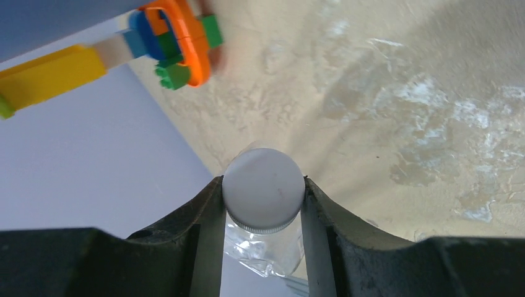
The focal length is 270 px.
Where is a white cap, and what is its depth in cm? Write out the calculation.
Position in the image: (263, 182)
Edges: (263, 148), (263, 232)
Span in the image = 232 − 148 = 84 px
True span ≈ 4.1 cm
Distance from the camera = focal length × true span ÷ span in the image = 270 × 4.1 ÷ 84 = 13.2 cm
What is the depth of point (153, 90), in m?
0.653
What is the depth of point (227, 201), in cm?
12.7
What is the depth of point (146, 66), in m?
0.590
